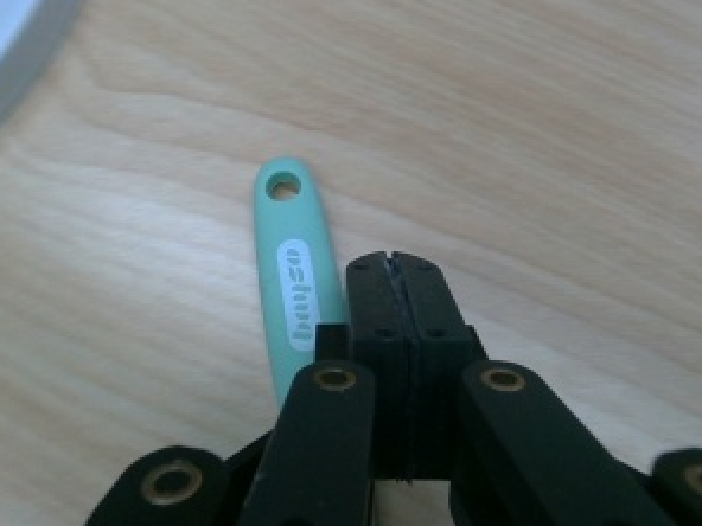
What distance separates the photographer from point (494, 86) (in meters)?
0.135

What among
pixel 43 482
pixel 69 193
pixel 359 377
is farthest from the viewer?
pixel 69 193

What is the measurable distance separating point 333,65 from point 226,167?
1.58 inches

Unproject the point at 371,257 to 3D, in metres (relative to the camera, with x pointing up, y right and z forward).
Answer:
(0.001, 0.004, 0.108)

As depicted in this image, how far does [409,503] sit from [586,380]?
0.046m

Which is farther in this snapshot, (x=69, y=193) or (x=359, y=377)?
(x=69, y=193)

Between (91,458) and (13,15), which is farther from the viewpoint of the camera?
(13,15)

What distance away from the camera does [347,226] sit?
0.403ft

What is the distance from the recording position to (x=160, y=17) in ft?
0.470

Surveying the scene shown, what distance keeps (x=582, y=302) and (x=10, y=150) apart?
0.476ft

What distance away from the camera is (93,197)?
126 mm

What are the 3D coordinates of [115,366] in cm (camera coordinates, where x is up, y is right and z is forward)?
(-2.3, -5.2, 11.3)

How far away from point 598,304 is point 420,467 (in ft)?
0.207

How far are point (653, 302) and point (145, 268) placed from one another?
0.381 feet

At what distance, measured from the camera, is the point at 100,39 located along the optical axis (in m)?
0.141

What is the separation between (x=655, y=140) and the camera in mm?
129

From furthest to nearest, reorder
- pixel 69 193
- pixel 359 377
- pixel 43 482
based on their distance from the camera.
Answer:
pixel 69 193 → pixel 43 482 → pixel 359 377

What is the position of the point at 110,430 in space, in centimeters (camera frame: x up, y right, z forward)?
(-3.5, -5.1, 10.8)

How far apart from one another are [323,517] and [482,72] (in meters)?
0.121

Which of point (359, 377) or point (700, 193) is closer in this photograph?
point (359, 377)

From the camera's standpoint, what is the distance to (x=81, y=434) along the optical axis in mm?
108

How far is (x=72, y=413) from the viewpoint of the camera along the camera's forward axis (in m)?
0.110

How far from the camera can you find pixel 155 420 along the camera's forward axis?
0.357 ft
